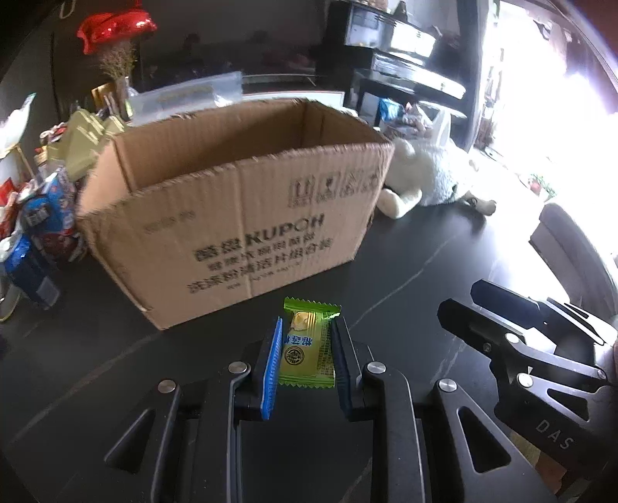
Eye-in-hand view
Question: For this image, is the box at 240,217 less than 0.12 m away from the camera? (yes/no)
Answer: no

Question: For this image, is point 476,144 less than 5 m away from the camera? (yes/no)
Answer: yes

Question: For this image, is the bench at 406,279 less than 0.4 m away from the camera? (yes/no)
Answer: yes

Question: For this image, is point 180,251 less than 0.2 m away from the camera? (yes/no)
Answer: yes

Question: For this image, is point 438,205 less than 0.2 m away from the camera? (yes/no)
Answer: no

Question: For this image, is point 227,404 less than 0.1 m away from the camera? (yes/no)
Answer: yes

